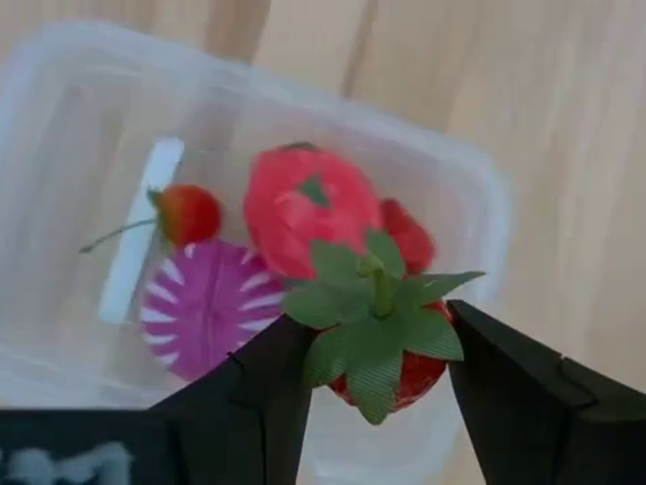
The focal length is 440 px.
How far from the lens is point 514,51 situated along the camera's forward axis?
0.206 metres

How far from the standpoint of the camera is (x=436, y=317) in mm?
88

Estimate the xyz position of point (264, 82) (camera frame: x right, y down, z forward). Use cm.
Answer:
(-2.6, -7.1, 19.4)

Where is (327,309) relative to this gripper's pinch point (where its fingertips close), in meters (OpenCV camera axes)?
(-0.013, -0.005, -0.016)

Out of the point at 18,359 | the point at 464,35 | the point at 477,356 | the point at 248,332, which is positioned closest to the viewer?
the point at 477,356

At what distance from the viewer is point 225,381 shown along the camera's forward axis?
0.216ft

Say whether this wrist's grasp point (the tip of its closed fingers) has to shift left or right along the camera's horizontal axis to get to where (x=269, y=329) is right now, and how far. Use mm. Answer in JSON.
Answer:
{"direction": "left", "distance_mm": 25}

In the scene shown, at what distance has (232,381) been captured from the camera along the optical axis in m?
0.066

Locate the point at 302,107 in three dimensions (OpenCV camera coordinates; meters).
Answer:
(-0.009, -0.061, 0.195)

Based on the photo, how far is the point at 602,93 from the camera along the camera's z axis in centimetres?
20.9

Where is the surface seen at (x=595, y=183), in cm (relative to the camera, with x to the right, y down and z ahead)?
(13.3, -2.9, 20.7)

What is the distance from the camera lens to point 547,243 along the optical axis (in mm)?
204

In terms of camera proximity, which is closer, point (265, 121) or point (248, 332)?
point (248, 332)

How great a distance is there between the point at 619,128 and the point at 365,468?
0.669ft

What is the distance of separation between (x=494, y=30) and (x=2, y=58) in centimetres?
21.8

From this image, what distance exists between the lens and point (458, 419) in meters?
0.197

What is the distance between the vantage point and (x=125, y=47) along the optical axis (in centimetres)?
14.1

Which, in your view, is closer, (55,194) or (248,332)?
(248,332)

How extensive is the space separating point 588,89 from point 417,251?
0.131m

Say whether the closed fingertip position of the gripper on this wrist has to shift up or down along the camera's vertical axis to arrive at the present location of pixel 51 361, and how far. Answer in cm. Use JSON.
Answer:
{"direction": "down", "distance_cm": 3.0}

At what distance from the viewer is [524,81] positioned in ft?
0.676

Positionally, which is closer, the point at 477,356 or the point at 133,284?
the point at 477,356

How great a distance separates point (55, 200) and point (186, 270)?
7.9cm

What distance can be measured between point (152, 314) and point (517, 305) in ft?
0.520

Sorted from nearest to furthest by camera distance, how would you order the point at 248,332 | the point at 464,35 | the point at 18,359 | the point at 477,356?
the point at 477,356, the point at 248,332, the point at 18,359, the point at 464,35

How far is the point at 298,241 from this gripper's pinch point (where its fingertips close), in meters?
0.041

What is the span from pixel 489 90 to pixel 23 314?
22.8 cm
